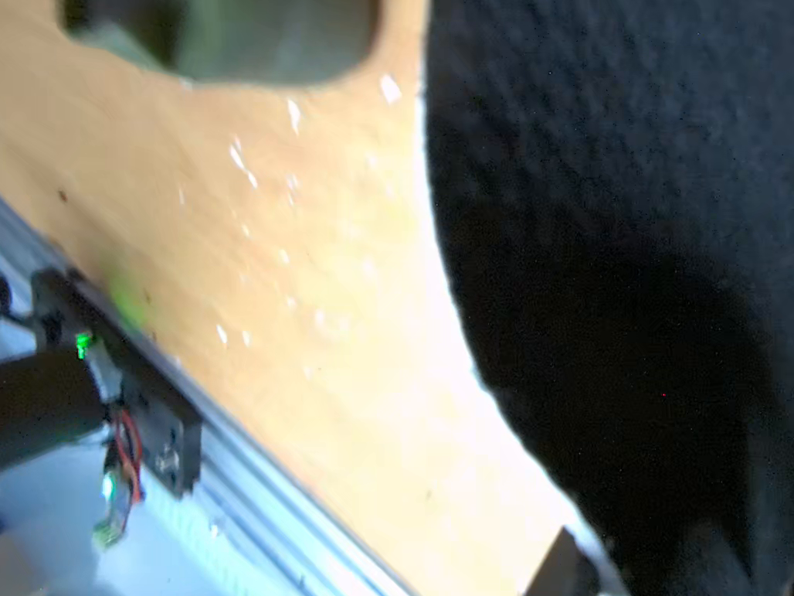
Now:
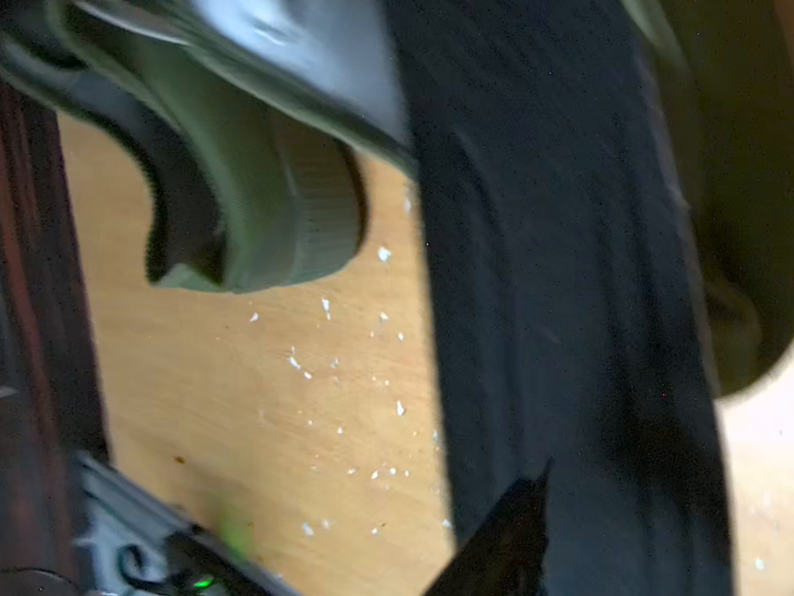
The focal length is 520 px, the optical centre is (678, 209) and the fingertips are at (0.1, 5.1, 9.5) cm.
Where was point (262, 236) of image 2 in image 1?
[239, 21]
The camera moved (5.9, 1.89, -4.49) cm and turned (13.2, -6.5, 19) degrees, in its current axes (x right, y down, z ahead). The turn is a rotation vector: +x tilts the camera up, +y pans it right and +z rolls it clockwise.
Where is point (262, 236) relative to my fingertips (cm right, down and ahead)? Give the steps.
Same point in image 1: (239, 21)
Lens distortion: small
With the camera's turn undone = (239, 21) rotated by (-13.2, 6.5, -19) degrees = (325, 281)
Parallax in x = 325 - 262 = 63 px
Pixels from centre = 325 - 678 = -353 px
Depth = (focal length * move right - pixels from centre * move ahead) / parallax = (520 * 5.9 - (-353) * (-4.49)) / 63 = (3068 - 1584.97) / 63 = 1483.03 / 63 = 23.5 cm
Right of the camera = (x - centre x) * depth / focal length = (262 - 678) * 23.5 / 520 = -18.8 cm
Down from the camera = (y - centre y) * depth / focal length = (236 - 209) * 23.5 / 520 = 1.2 cm
Offset = (right, down, depth) - fingertips = (-18.8, 1.2, 23.5) - (0.1, 5.1, 9.5) = (-18.9, -3.9, 14.0) cm
Between the fingers? no
